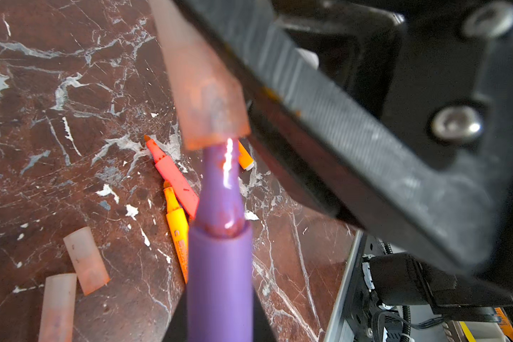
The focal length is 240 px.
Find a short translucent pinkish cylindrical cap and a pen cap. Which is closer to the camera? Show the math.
Short translucent pinkish cylindrical cap: pixel (85, 255), depth ≈ 14.8 cm
Pen cap: pixel (206, 89), depth ≈ 4.9 cm
Depths: 4.9 < 14.8
Closer: pen cap
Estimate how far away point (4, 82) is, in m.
0.170
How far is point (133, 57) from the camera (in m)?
0.256
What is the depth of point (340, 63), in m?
0.083
